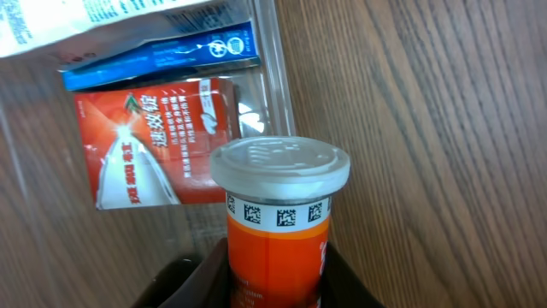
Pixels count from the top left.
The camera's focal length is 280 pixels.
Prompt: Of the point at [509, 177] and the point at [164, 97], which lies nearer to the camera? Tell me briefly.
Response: Pretty sure it's the point at [164, 97].

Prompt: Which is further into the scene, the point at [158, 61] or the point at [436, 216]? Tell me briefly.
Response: The point at [436, 216] sits farther back.

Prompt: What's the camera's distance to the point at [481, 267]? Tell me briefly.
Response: Roughly 0.20 metres from the viewpoint.

